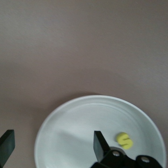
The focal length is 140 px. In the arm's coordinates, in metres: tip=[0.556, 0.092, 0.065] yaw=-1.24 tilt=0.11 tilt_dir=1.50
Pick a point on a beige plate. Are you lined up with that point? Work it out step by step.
Beige plate: pixel (84, 117)
Where the gripper would land: (61, 118)
Error right in the picture: about 0.038 m
Error up in the picture: about 0.000 m
Picture right, in the arm's axes = (cos(yaw), sin(yaw)) = (cos(-1.24), sin(-1.24)) = (0.325, -0.946)
Picture up, in the arm's axes = (-sin(yaw), cos(yaw)) = (0.946, 0.325)
Move = error right * picture right + error up * picture up = 0.038 * (0.325, -0.946) + 0.000 * (0.946, 0.325) = (0.012, -0.036) m
Goal = tip + move = (0.556, 0.092) + (0.012, -0.036) = (0.568, 0.056) m
Distance to move = sqrt(0.012^2 + (-0.036)^2) = 0.038 m
Lined up (within 0.02 m)? 0.038 >= 0.02, so no
